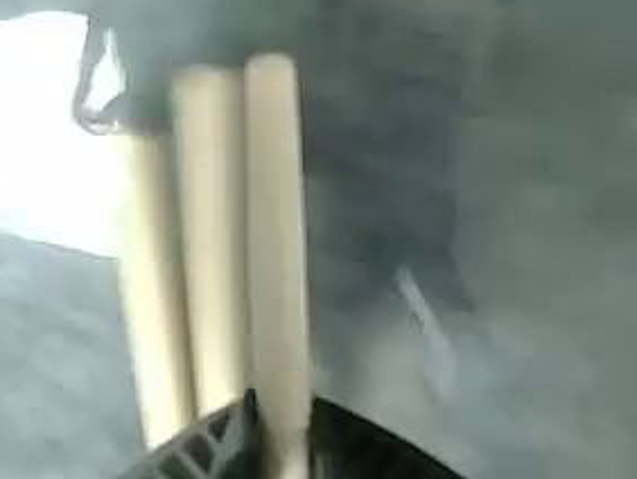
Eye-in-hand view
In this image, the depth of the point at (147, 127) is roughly 12 centimeters.
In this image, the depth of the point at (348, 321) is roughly 13 centimeters.
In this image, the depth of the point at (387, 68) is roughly 12 centimeters.
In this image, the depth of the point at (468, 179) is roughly 12 centimeters.
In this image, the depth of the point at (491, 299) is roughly 13 centimeters.
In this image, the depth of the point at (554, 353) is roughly 14 centimeters.
